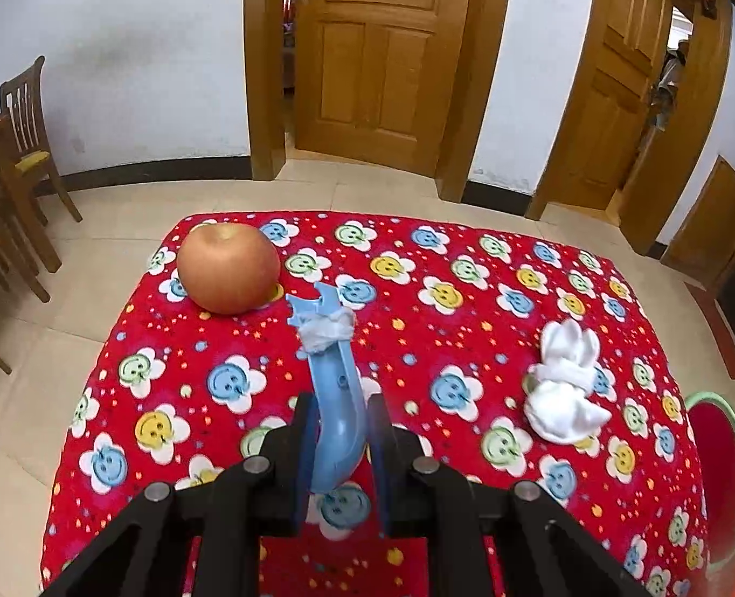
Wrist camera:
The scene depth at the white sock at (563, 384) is 18.6 cm.
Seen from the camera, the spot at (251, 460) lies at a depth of 7.3 cm.
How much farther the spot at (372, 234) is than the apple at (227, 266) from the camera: 10.9 cm.
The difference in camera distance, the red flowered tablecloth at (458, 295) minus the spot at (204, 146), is -102.9 cm.
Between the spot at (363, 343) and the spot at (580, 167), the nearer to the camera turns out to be the spot at (363, 343).
